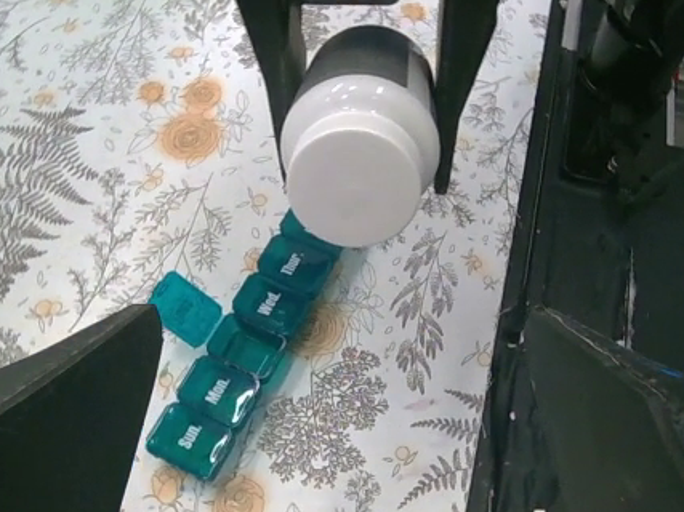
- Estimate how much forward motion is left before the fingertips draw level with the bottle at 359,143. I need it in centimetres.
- 4.9 centimetres
